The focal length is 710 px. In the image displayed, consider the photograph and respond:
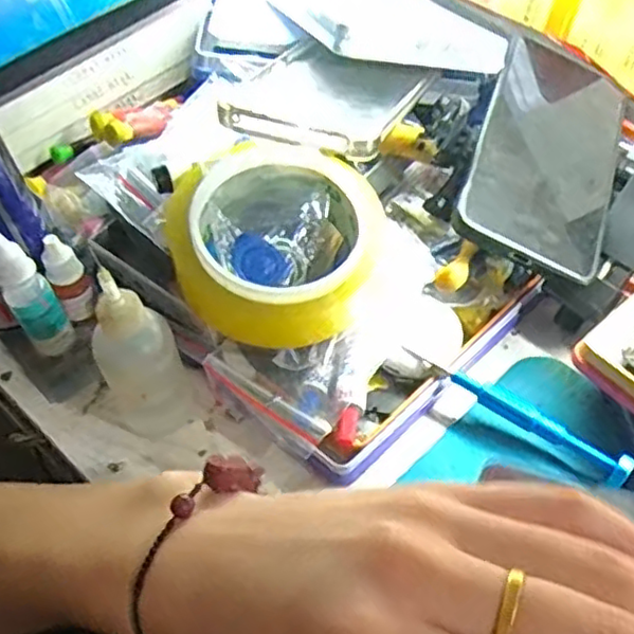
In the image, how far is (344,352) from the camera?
1.148 ft

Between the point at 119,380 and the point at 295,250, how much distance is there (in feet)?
0.35

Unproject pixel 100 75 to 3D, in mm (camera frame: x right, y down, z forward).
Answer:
(-142, -156, 491)

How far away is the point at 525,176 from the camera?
0.37 metres

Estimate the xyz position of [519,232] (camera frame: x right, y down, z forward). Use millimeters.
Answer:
(98, -40, 349)

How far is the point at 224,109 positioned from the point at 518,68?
0.663ft

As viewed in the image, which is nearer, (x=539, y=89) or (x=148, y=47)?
(x=539, y=89)

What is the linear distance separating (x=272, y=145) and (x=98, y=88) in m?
0.19

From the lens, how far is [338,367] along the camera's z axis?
347 millimetres

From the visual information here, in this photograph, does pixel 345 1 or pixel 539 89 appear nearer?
pixel 539 89

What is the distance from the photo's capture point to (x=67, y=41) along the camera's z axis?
0.45 meters

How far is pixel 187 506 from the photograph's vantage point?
0.23 meters

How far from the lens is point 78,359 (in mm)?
398

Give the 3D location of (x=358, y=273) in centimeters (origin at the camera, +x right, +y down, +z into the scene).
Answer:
(2.0, -1.9, 33.6)

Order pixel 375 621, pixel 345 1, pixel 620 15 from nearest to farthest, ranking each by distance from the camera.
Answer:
pixel 375 621 → pixel 620 15 → pixel 345 1

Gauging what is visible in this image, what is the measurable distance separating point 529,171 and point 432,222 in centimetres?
6.4

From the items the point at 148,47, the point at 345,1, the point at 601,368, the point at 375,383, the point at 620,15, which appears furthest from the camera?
the point at 345,1

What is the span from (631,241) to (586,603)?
0.25 meters

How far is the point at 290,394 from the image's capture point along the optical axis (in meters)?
0.34

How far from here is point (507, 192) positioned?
14.22 inches

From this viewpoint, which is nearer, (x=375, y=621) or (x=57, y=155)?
(x=375, y=621)

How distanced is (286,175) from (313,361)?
9.5cm

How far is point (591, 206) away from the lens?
37.6 cm
